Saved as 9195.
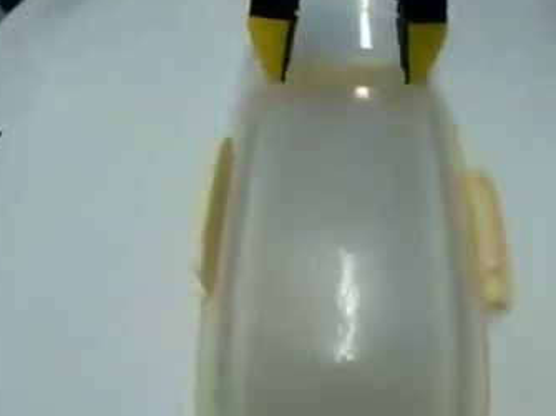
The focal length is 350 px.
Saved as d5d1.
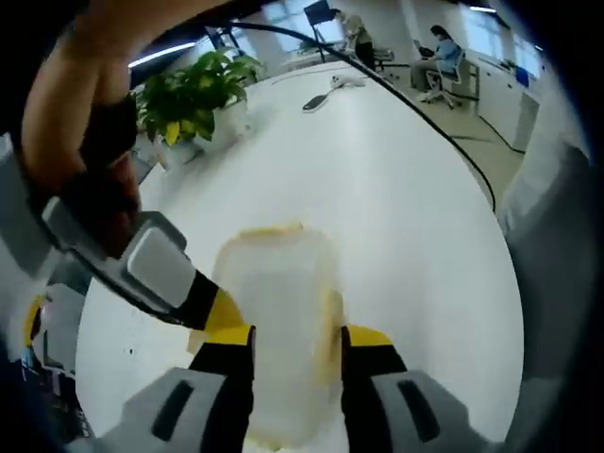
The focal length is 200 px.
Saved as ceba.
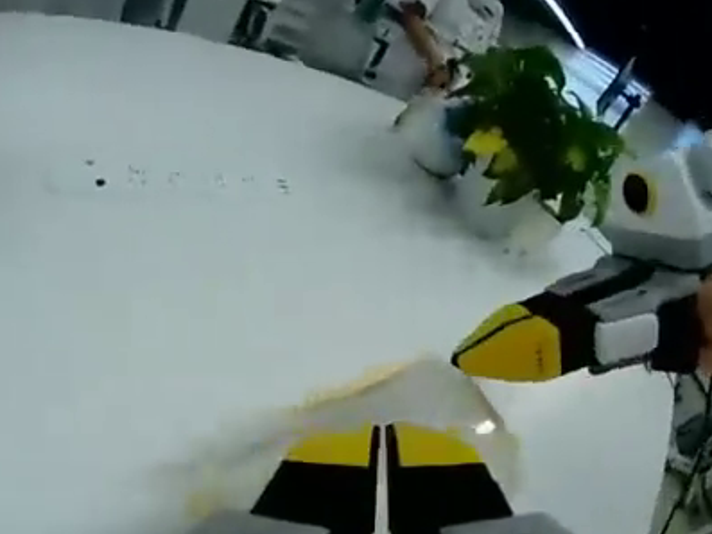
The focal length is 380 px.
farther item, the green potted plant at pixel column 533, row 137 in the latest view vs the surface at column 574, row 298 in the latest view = green potted plant at pixel column 533, row 137 in the latest view
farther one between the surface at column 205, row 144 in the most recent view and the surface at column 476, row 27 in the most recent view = surface at column 476, row 27 in the most recent view
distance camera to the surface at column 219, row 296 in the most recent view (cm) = 27.6
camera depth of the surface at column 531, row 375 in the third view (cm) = 14.8
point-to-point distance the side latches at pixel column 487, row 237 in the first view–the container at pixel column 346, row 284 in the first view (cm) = 6.3
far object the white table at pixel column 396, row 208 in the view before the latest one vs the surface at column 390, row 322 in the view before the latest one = white table at pixel column 396, row 208 in the view before the latest one
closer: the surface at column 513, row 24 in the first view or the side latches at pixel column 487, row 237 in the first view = side latches at pixel column 487, row 237 in the first view
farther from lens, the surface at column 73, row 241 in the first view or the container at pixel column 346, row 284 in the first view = surface at column 73, row 241 in the first view
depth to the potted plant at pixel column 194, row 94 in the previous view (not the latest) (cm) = 33.7
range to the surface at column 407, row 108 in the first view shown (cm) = 17.5
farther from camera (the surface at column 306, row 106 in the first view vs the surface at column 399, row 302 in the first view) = surface at column 306, row 106 in the first view
